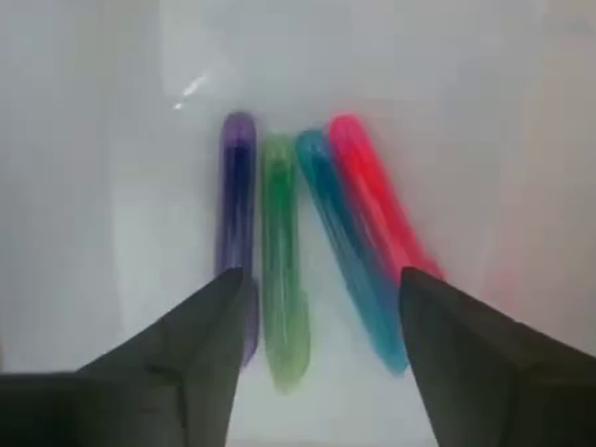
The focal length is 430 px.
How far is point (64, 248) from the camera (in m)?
0.14
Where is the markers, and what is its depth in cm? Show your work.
Location: (281, 249)
Edge pixels: (263, 264), (299, 262)
Apparent size = sqrt((299 - 263)**2 + (264 - 262)**2) = 36 px
Actual size ~ 1.1 cm
Distance = focal length * actual size / apparent size = 430 * 1.1 / 36 = 13.1 cm
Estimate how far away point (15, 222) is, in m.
0.14
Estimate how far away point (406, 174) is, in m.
0.13
